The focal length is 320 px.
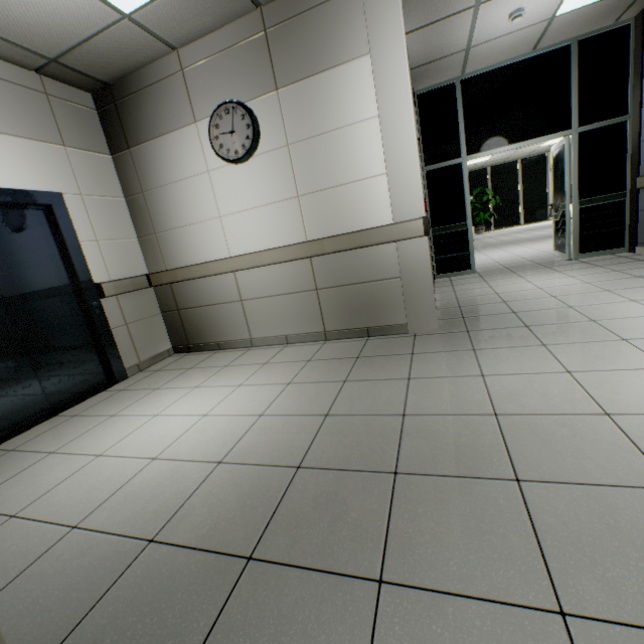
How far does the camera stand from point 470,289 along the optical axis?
16.0 ft

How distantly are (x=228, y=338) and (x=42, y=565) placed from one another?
9.59ft

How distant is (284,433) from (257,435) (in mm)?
184

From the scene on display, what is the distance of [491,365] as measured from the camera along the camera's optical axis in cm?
236

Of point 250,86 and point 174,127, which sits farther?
point 174,127

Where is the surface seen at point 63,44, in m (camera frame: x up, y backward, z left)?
(2.55, -2.96, 2.38)

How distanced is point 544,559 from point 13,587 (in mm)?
2006

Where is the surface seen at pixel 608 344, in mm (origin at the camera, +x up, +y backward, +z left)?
(-164, -2328, -2070)

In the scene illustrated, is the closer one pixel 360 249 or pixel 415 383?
pixel 415 383

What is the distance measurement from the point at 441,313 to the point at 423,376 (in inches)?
69.3

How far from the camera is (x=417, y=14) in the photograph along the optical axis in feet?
11.6

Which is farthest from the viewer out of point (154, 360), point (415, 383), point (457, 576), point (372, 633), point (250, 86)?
point (154, 360)

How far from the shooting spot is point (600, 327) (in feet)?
8.66

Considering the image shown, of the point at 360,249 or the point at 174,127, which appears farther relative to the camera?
the point at 174,127

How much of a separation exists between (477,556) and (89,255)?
427 cm

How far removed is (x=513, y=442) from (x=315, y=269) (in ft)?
8.28

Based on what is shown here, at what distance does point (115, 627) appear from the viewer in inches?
42.4

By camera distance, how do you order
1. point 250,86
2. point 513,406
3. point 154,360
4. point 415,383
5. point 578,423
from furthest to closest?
point 154,360, point 250,86, point 415,383, point 513,406, point 578,423

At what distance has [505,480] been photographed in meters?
1.35

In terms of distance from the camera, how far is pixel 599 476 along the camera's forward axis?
128 cm

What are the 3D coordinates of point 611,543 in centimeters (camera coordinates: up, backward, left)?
(-71, -103, -92)

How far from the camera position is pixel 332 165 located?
320cm

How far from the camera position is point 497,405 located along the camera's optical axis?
1.88 metres
